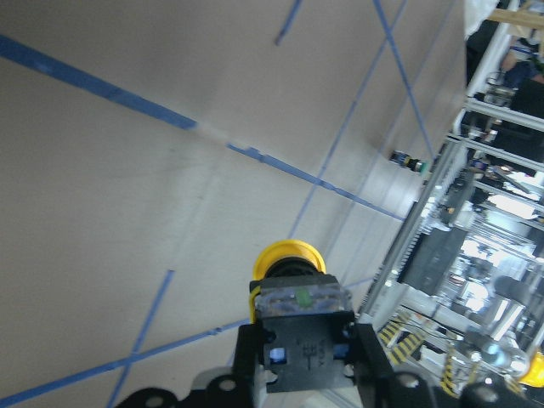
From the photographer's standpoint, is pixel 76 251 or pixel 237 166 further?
pixel 237 166

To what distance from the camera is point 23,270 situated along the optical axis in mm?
256

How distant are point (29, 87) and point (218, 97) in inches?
6.11

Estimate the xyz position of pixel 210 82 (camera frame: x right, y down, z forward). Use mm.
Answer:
(-53, -102, 324)

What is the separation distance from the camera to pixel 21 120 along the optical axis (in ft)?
0.710

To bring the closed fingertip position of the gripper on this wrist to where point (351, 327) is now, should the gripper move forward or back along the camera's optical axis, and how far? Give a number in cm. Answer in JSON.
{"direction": "back", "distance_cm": 1.9}

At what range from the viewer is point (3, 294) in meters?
0.252

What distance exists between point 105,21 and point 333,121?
1.238 ft

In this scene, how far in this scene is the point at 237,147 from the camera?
15.53 inches

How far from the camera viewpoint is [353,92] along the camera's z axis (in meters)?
0.574

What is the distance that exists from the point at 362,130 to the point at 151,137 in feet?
1.491

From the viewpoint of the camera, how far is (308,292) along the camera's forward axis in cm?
14.7

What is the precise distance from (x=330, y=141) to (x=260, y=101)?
210 millimetres

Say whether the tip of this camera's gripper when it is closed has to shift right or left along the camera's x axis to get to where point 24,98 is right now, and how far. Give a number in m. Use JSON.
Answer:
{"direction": "left", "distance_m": 0.148}

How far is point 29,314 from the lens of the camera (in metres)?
0.275

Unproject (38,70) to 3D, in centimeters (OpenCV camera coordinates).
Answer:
(-12.8, -7.4, 21.3)

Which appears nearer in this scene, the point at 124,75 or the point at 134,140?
the point at 124,75

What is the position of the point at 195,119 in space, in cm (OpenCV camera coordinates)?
(-6.6, -7.2, 32.9)

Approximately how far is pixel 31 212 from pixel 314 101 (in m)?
0.345

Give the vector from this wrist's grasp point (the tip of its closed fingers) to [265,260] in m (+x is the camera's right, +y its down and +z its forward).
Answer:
(-0.017, -0.030, 0.038)

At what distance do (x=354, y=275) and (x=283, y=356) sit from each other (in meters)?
1.033

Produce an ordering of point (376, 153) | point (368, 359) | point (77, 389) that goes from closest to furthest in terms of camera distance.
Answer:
point (368, 359) < point (77, 389) < point (376, 153)

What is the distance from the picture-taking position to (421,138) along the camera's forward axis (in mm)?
1103

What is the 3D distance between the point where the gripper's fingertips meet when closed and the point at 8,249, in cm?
19.6

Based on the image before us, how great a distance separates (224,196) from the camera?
16.30 inches

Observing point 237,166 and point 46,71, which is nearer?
point 46,71

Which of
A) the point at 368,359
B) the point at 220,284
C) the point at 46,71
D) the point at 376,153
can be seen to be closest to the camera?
the point at 368,359
